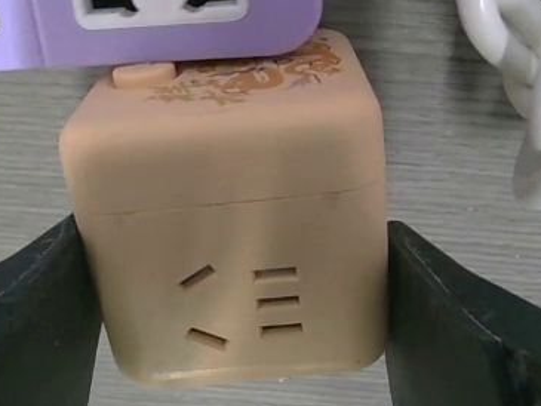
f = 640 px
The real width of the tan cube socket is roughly 0.054 m.
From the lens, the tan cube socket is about 0.107 m away.
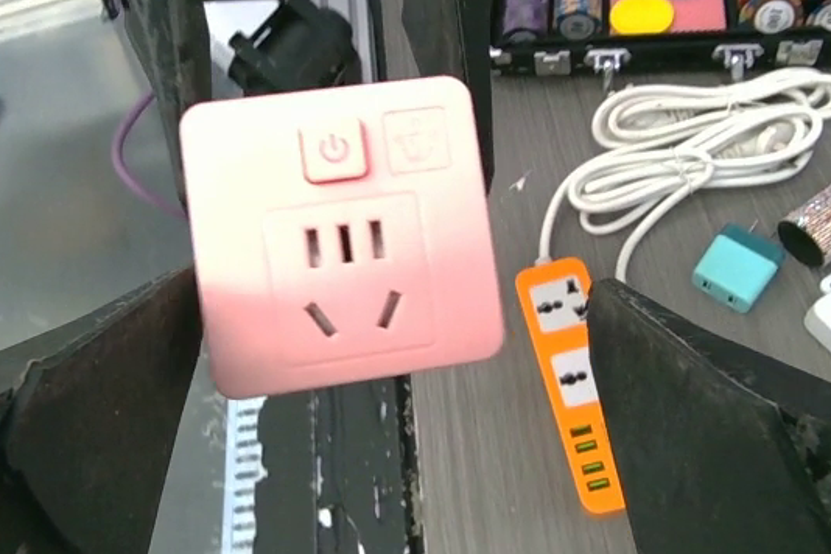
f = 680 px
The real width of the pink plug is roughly 0.057 m.
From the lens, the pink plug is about 0.132 m away.
